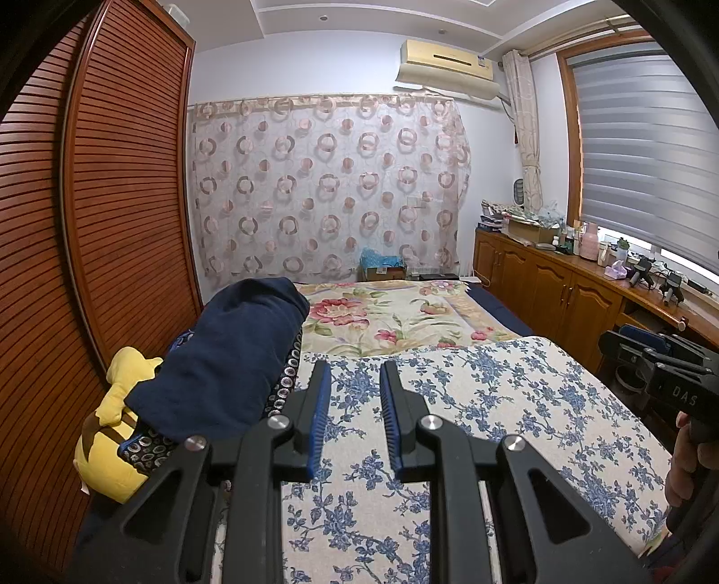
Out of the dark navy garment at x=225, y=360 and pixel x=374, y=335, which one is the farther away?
pixel x=374, y=335
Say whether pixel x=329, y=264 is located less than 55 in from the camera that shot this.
no
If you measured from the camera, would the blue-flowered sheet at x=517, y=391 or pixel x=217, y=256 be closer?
blue-flowered sheet at x=517, y=391
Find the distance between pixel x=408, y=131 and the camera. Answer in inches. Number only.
72.5
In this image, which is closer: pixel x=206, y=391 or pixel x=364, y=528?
pixel x=364, y=528
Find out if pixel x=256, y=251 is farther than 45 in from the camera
yes
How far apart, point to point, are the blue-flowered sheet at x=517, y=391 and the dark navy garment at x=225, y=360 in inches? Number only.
16.6
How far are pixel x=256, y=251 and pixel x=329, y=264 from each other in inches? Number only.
23.3
